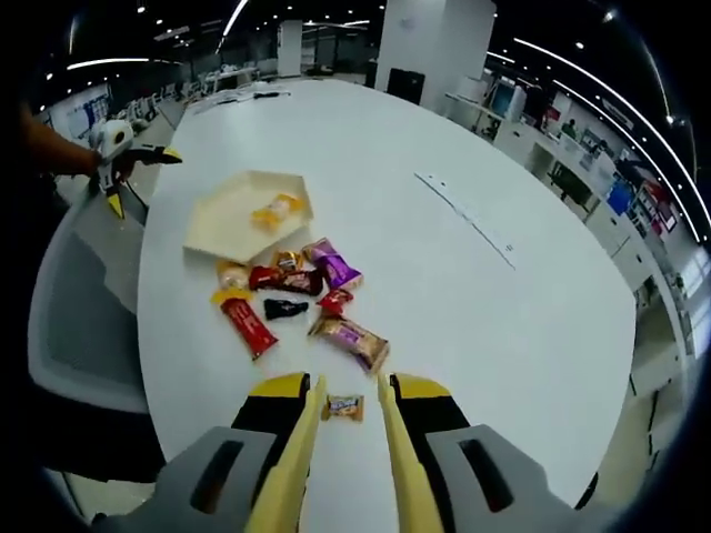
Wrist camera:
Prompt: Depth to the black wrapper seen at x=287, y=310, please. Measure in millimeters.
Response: The black wrapper seen at x=287, y=310 sits about 254 mm away.

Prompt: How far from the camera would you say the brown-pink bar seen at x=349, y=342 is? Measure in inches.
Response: Close to 9.1 in.

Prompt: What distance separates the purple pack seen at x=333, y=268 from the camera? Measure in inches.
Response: The camera is 11.3 in from the purple pack seen at x=333, y=268.

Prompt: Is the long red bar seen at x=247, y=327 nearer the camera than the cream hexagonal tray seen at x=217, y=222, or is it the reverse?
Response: the long red bar

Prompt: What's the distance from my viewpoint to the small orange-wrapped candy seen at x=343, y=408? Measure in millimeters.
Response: Somewhere near 201 mm.

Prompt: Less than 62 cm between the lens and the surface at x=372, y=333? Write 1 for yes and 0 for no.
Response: 1

